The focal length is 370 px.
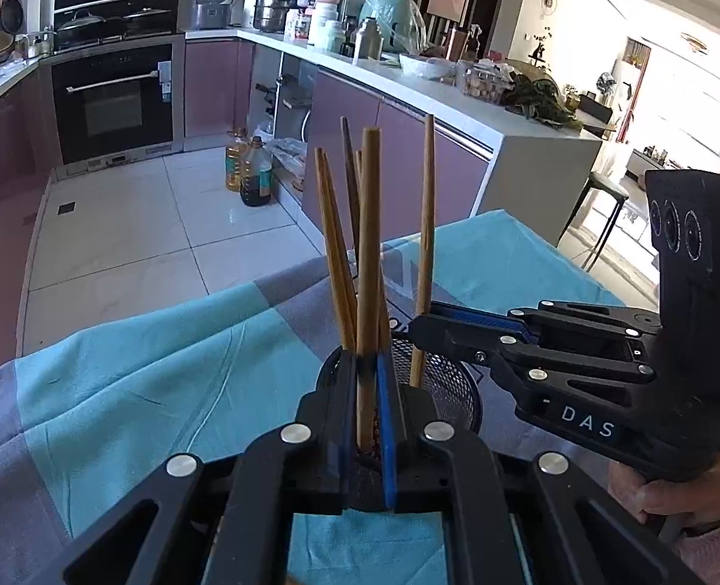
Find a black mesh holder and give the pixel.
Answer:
(447, 388)

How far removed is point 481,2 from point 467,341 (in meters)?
4.657

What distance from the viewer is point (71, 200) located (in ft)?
5.113

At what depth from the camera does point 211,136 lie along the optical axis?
6.982 feet

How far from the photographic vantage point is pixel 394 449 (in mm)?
76

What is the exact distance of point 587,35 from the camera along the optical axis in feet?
10.802

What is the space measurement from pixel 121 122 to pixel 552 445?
2.422 m

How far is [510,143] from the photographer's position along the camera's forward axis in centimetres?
68.8

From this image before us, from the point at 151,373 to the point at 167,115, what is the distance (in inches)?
86.62

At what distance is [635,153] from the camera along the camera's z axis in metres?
3.392

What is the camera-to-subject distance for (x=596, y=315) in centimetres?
16.9

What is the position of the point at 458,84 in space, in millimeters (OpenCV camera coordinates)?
(284, -596, 923)

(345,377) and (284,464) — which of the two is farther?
(345,377)

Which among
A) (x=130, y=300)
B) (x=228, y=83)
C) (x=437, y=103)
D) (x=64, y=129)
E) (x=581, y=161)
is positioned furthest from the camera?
(x=228, y=83)

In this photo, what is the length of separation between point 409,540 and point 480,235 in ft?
1.373

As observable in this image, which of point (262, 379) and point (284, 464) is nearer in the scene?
point (284, 464)

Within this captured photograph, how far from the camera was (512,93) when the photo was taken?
2.880 feet

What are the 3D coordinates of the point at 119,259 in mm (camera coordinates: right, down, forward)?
(-1032, -124, 1347)
